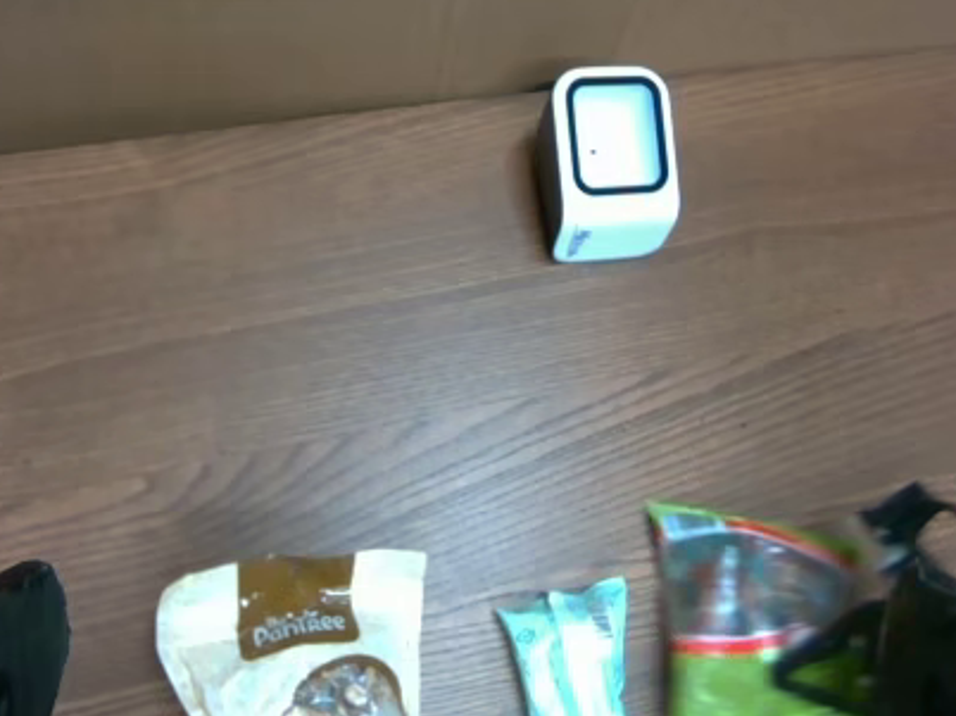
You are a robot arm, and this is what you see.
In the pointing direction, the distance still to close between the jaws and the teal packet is 28.3 cm.
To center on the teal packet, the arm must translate right.
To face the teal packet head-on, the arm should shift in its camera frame down.
